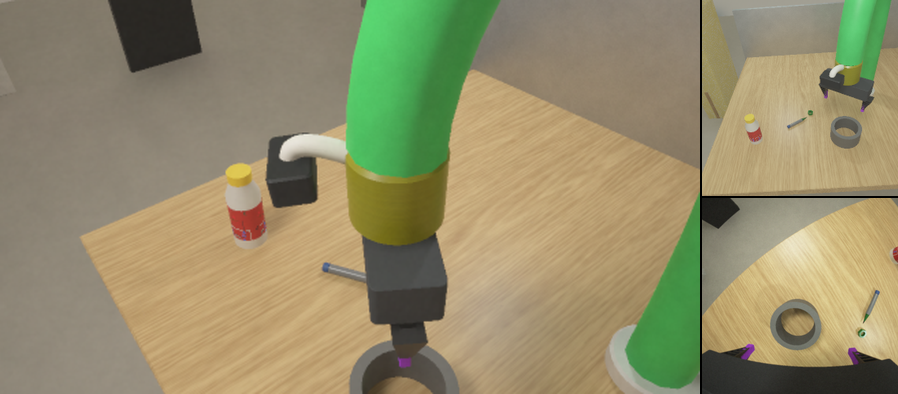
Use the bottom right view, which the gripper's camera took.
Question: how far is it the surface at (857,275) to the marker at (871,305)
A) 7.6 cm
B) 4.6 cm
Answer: A)

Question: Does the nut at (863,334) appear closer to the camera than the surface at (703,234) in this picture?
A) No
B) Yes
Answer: B)

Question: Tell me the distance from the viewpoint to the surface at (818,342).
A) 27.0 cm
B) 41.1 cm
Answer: A)

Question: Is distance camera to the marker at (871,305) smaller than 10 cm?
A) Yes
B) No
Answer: B)

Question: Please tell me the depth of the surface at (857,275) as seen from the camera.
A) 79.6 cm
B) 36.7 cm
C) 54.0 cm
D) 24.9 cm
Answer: D)

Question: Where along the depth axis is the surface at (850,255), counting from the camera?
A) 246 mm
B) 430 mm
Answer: A)

